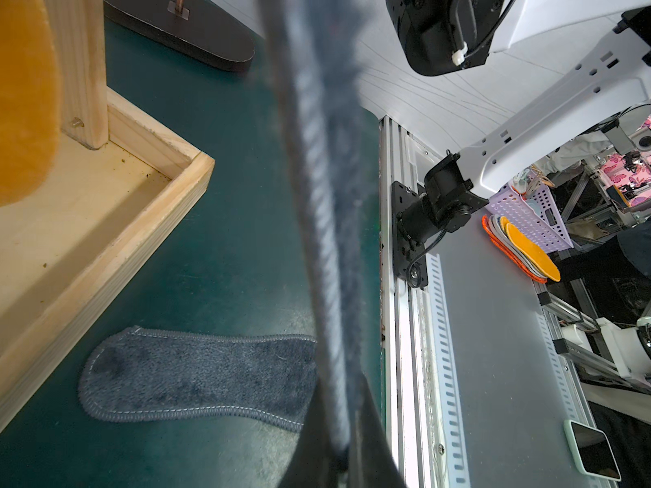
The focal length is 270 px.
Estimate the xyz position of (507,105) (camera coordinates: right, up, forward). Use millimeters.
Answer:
(429, 304, 604)

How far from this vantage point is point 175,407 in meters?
0.231

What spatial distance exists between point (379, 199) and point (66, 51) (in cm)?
41.4

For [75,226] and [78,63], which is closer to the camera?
[78,63]

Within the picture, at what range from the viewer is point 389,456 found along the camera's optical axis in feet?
0.199

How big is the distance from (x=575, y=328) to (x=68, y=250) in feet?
3.466

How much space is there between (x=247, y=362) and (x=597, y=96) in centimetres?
43.4

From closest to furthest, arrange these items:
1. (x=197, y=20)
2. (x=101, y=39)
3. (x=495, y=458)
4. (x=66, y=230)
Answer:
1. (x=101, y=39)
2. (x=66, y=230)
3. (x=495, y=458)
4. (x=197, y=20)

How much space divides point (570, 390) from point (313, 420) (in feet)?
2.519

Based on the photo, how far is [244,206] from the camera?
0.344 meters

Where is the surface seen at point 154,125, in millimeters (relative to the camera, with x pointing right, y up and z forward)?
(-161, 106, 270)

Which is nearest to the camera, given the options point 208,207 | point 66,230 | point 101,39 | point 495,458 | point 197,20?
point 101,39

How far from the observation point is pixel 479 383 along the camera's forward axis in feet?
1.403

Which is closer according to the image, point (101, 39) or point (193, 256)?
point (101, 39)

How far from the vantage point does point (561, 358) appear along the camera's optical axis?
1.977 feet

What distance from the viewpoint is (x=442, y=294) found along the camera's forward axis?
47.4cm

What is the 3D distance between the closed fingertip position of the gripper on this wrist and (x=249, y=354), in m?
0.198

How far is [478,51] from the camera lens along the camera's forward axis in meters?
0.185

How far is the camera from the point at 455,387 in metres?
0.397

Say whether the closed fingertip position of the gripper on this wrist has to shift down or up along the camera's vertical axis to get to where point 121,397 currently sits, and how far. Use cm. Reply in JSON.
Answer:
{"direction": "down", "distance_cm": 5.9}

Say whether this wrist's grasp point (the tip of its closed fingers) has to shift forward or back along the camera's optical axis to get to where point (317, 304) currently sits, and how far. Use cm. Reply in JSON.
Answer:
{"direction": "back", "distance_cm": 4.5}

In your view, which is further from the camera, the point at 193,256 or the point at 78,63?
the point at 193,256

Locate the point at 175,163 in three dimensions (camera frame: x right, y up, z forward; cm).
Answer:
(-15.0, 7.7, 28.4)

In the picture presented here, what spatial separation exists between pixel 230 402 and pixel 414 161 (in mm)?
570

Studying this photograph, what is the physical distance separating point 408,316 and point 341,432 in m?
0.370

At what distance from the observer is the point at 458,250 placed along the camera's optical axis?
1.856 feet

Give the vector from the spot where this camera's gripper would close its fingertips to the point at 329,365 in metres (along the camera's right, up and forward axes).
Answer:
(-0.006, 0.024, -0.040)
